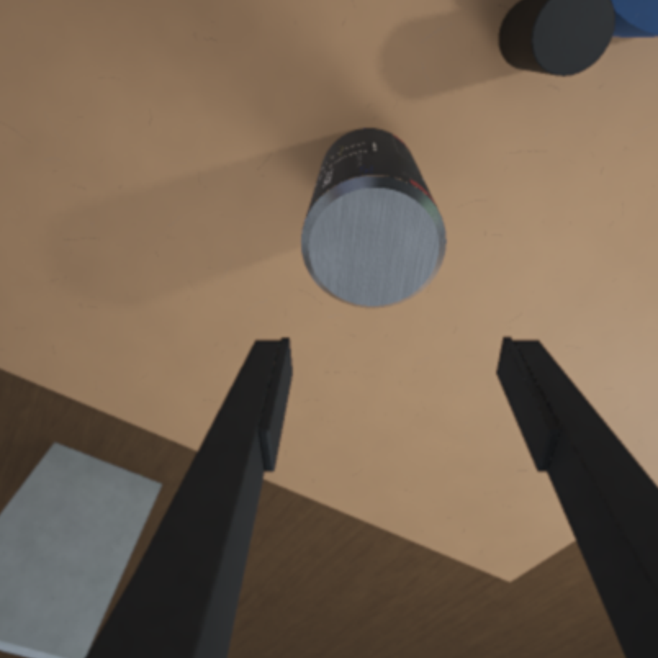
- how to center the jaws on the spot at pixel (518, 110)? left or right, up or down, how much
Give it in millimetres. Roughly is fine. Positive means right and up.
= 95, 32
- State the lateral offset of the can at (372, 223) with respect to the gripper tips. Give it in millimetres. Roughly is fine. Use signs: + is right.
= -3
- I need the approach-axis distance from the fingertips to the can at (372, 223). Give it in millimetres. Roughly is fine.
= 85
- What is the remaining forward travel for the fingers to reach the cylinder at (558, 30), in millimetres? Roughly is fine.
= 150
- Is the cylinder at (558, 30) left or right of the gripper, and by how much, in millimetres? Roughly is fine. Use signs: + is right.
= 87
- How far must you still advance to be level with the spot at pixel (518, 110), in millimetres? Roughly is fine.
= 207
